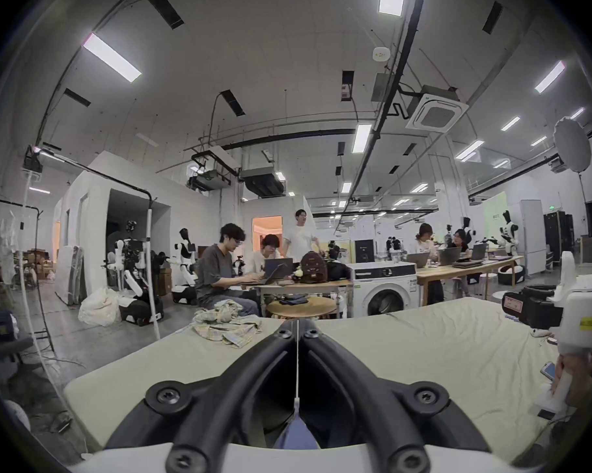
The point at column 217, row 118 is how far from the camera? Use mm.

approximately 4818 mm

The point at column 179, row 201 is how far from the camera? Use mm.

approximately 4599 mm

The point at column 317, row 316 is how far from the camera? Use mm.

approximately 1591 mm

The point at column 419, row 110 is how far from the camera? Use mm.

approximately 2254 mm

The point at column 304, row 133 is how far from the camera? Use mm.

approximately 3862 mm

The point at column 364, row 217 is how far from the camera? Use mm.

approximately 8093 mm

